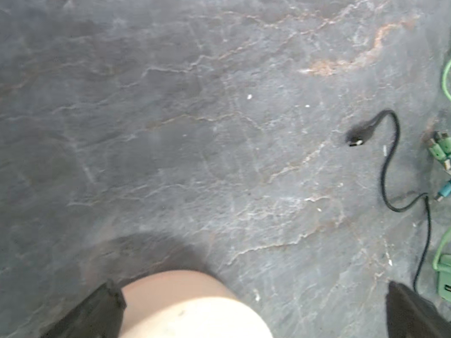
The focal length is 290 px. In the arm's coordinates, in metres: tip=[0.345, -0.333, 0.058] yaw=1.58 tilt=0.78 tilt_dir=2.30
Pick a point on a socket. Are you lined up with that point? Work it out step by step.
Socket: pixel (193, 333)
Spot straight below the gripper: (184, 248)
Offset right in the picture ≈ -0.008 m (as if seen from straight overhead; perspective puts the point's pixel right of the landing spot)
Offset up in the picture ≈ -0.020 m
Picture right, in the arm's axes = (cos(yaw), sin(yaw)) = (cos(1.58), sin(1.58)) = (-0.009, 1.000)
Picture up, in the arm's axes = (-sin(yaw), cos(yaw)) = (-1.000, -0.009)
Move = offset right * picture right + offset up * picture up = -0.008 * (-0.009, 1.000) + (-0.020) * (-1.000, -0.009) = (0.020, -0.008) m
New position = tip + move = (0.345, -0.333) + (0.020, -0.008) = (0.365, -0.341) m
Length of the move = sqrt(0.020^2 + (-0.008)^2) = 0.022 m
Lined up (within 0.02 m)? 0.022 >= 0.02, so no
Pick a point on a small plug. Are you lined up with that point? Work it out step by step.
Small plug: pixel (357, 138)
Spot straight below the gripper: (184, 248)
Offset right in the picture ≈ 0.129 m
Offset up in the picture ≈ 0.048 m
Picture right, in the arm's axes = (cos(yaw), sin(yaw)) = (cos(1.58), sin(1.58)) = (-0.009, 1.000)
Picture up, in the arm's axes = (-sin(yaw), cos(yaw)) = (-1.000, -0.009)
Move = offset right * picture right + offset up * picture up = 0.129 * (-0.009, 1.000) + 0.048 * (-1.000, -0.009) = (-0.049, 0.129) m
New position = tip + move = (0.345, -0.333) + (-0.049, 0.129) = (0.296, -0.204) m
Length of the move = sqrt((-0.049)^2 + 0.129^2) = 0.138 m
Lined up (within 0.02 m)? 0.138 >= 0.02, so no
